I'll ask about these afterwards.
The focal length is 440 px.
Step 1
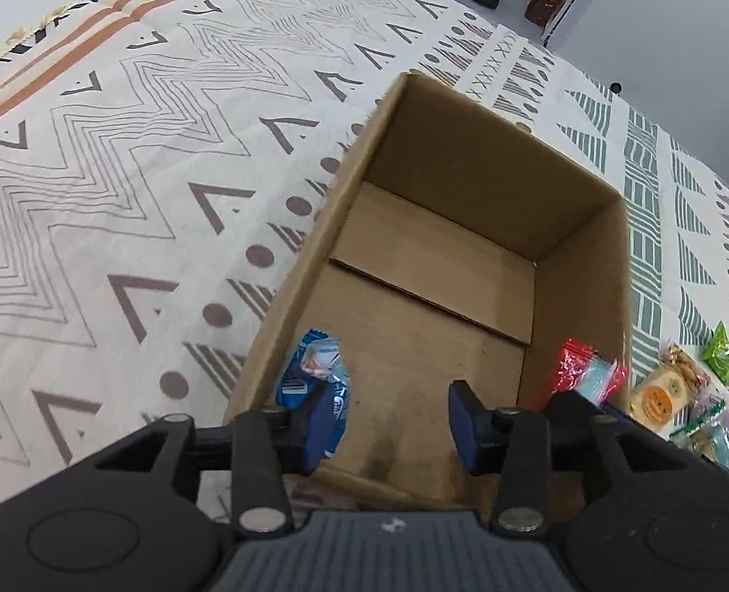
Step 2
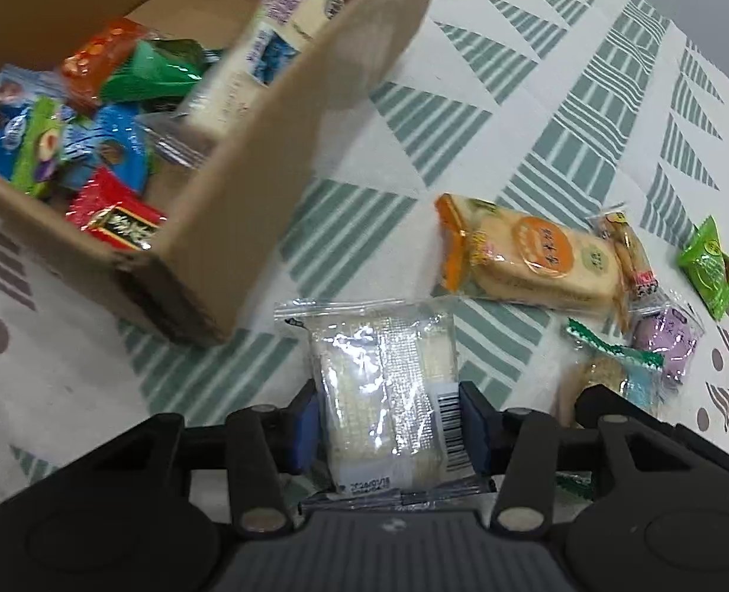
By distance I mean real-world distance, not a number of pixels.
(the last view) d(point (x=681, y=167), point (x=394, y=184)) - 241 millimeters.
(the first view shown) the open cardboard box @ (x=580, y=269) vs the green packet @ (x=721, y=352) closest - The open cardboard box.
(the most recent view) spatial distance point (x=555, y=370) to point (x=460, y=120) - 139 millimeters.
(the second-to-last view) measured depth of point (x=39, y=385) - 194 millimeters.
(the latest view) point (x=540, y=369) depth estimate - 186 millimeters.
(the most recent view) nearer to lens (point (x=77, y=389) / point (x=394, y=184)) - Point (x=77, y=389).
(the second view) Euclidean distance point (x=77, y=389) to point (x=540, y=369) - 198 millimeters.
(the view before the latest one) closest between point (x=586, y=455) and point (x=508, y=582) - Point (x=508, y=582).
